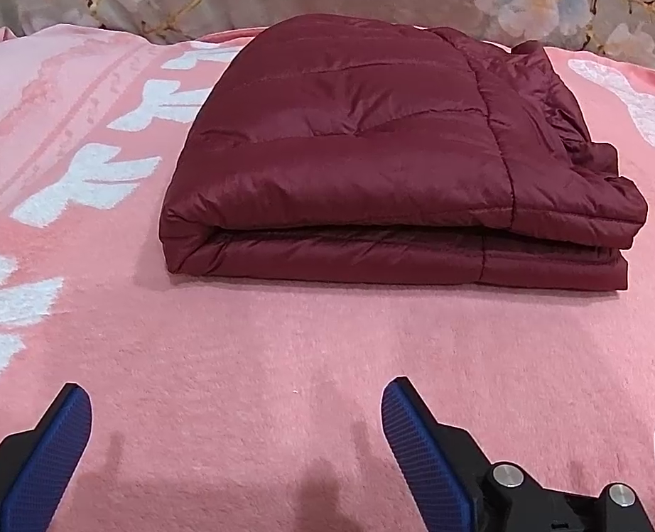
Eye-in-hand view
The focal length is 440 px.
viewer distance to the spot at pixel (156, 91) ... 42.2 cm
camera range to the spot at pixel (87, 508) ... 11.6 cm
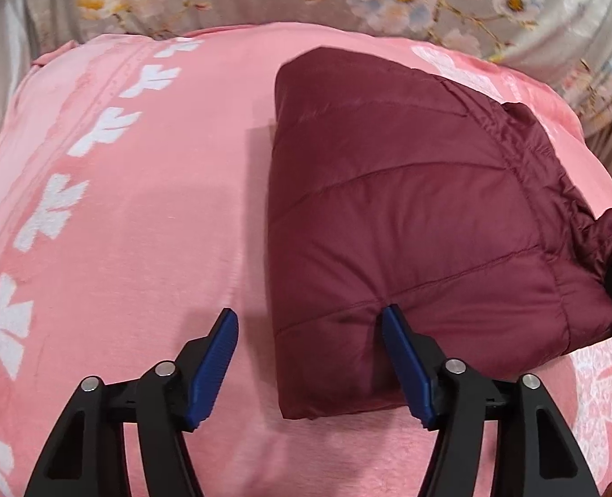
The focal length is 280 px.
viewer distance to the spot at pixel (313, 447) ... 13.3 cm
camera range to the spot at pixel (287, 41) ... 43.0 cm
